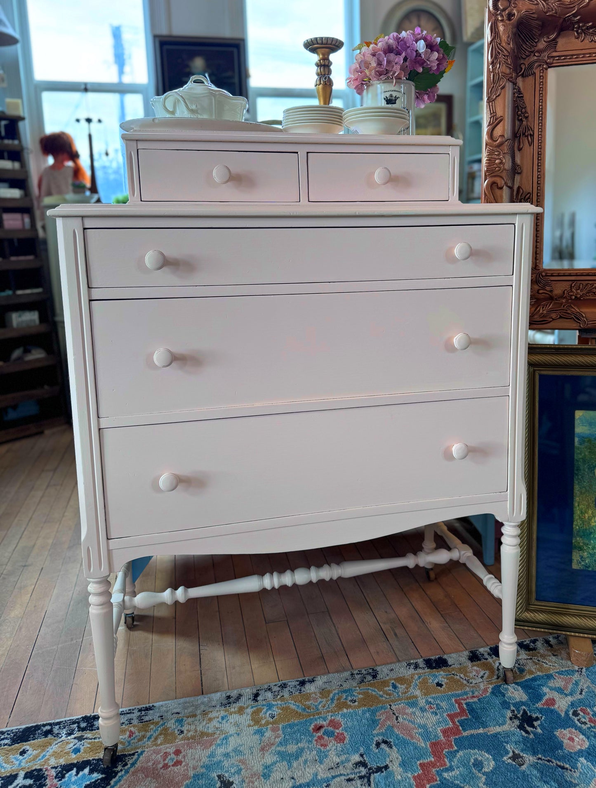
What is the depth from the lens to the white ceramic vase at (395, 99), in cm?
139.5
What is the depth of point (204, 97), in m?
1.273
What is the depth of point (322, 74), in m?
1.414
